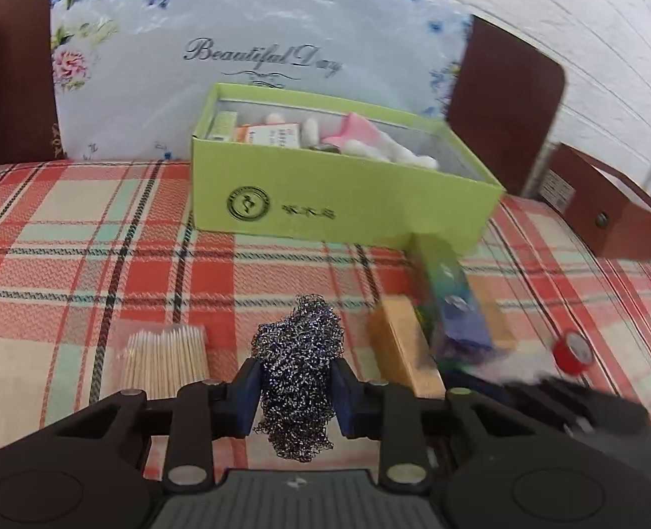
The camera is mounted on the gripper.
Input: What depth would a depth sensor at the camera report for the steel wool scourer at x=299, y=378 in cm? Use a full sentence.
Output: The range from the camera to the steel wool scourer at x=299, y=378 is 13.6 centimetres.
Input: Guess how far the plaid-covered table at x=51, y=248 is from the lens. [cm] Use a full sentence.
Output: Measured from the camera, the plaid-covered table at x=51, y=248 is 25.0 centimetres away.
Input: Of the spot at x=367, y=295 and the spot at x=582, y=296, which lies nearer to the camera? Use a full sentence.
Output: Depth-wise, of the spot at x=367, y=295 and the spot at x=582, y=296, the nearer is the spot at x=367, y=295.
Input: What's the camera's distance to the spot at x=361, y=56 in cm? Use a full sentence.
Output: The spot at x=361, y=56 lies at roughly 37.6 centimetres from the camera.
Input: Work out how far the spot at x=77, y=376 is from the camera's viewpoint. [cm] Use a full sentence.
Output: The depth of the spot at x=77, y=376 is 18.5 centimetres.
